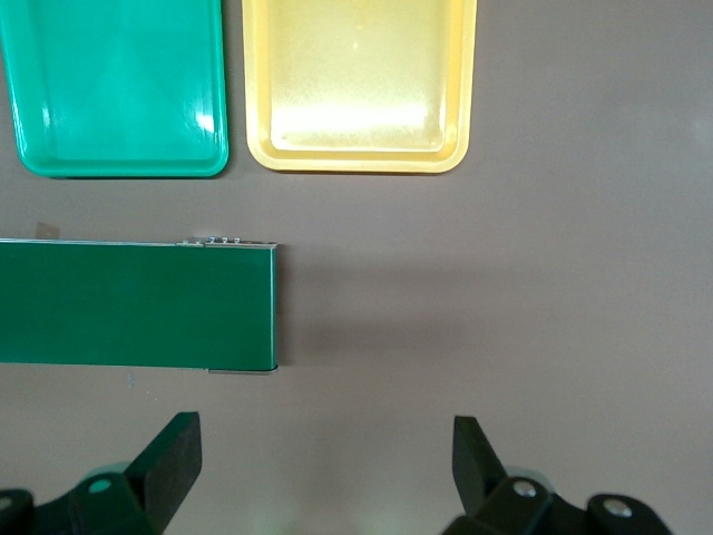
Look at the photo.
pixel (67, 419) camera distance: 607 millimeters
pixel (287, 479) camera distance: 629 millimeters
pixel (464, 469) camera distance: 131 millimeters
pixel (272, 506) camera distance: 638 millimeters
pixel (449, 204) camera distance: 552 millimeters
